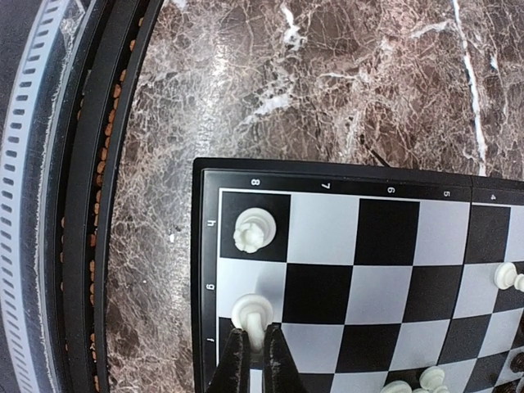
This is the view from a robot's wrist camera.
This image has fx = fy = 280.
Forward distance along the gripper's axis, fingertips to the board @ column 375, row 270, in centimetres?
3.3 cm.
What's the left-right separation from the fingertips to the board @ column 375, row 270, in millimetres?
57 mm to the right.
